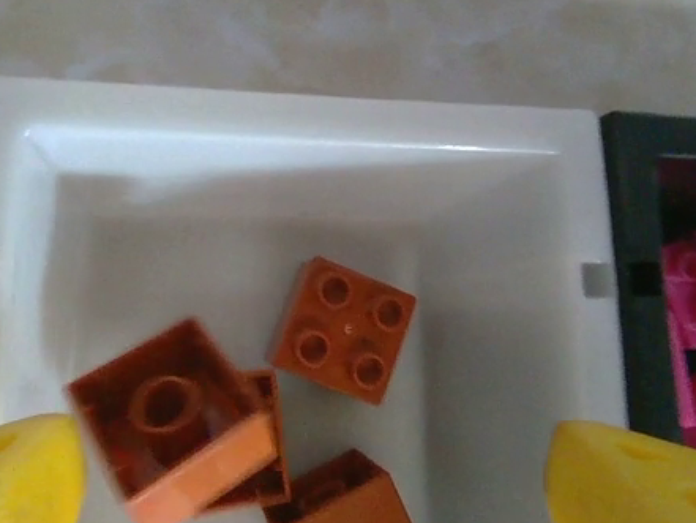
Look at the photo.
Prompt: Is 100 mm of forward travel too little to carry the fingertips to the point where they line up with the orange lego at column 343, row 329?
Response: no

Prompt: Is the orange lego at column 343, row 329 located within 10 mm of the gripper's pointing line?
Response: no

